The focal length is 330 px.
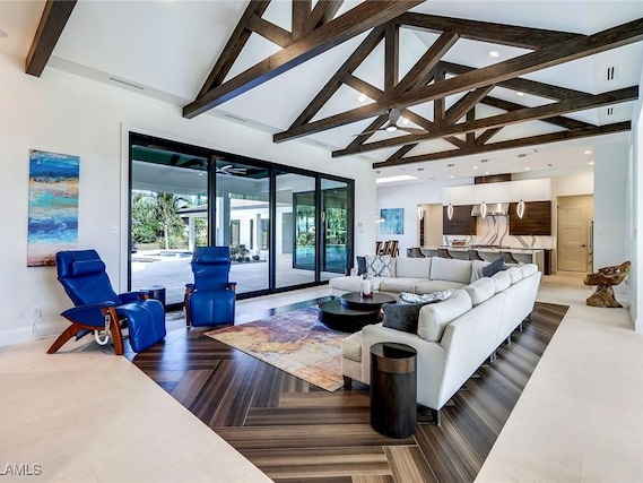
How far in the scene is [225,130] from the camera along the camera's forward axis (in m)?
6.10

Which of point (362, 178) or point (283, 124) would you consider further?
point (362, 178)

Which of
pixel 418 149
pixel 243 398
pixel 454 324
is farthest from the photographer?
pixel 418 149

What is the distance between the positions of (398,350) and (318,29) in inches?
123

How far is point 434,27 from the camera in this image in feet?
16.2

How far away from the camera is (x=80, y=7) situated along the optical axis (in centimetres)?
368

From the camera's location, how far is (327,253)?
28.3 ft

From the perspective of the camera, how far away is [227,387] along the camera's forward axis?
290cm

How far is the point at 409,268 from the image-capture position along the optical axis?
21.2 ft

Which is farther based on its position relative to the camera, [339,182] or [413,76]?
[339,182]

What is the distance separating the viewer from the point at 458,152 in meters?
7.73

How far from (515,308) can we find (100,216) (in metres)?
5.54

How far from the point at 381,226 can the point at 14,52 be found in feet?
40.0

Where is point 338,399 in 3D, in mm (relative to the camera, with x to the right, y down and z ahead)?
(138, 1278, 2665)

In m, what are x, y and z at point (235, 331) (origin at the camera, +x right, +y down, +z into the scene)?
(-1.13, 1.19, 4.35)

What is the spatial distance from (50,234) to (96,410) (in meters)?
2.77

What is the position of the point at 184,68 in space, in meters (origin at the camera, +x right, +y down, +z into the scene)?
(-1.95, -2.46, 4.72)

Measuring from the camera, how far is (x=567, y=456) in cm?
201

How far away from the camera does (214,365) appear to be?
3.33m

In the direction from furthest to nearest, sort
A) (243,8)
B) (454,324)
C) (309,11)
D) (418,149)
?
(418,149), (243,8), (309,11), (454,324)

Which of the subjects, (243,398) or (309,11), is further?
(309,11)

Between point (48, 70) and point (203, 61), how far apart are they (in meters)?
1.90

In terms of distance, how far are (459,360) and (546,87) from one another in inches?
201
